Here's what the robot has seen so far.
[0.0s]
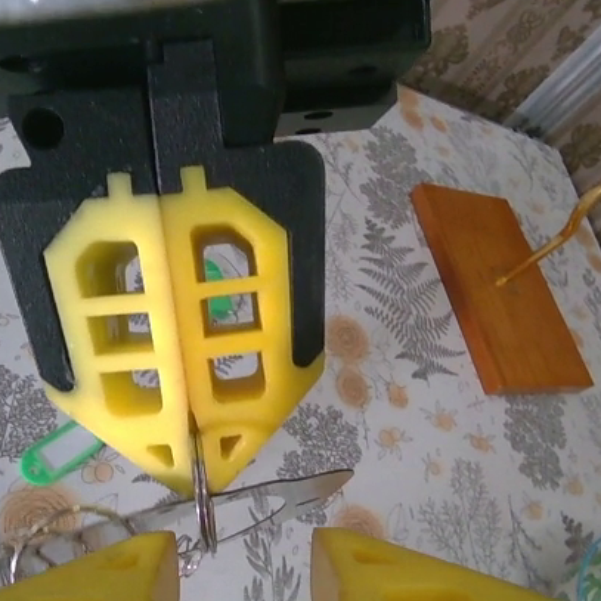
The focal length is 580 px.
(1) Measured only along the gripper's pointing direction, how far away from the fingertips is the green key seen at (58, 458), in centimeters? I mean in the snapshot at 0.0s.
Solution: 18.4
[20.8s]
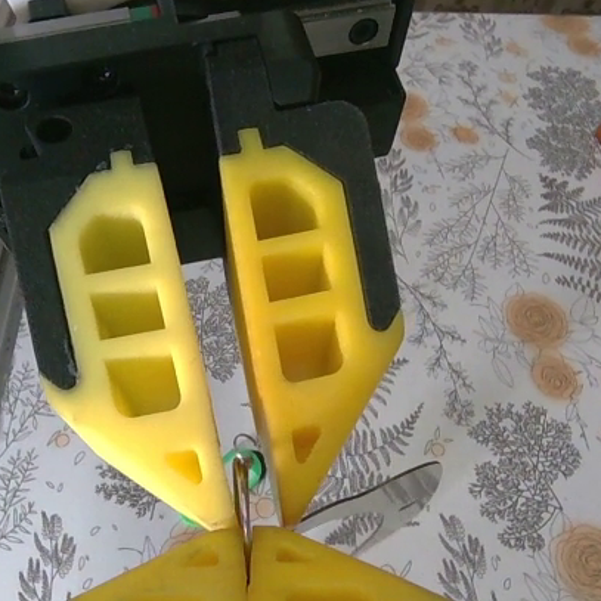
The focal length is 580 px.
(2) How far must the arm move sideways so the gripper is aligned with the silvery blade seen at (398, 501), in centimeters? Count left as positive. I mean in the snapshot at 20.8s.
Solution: -8.2
